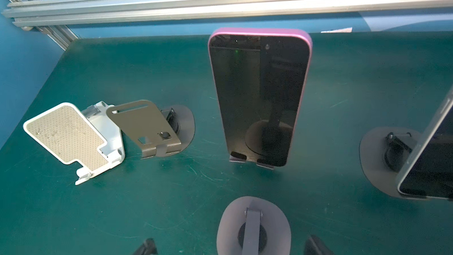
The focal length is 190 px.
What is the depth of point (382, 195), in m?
0.215
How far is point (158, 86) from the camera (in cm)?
34.5
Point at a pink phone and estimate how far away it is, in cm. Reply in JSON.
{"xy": [260, 59], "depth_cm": 13.4}
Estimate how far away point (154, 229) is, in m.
0.246
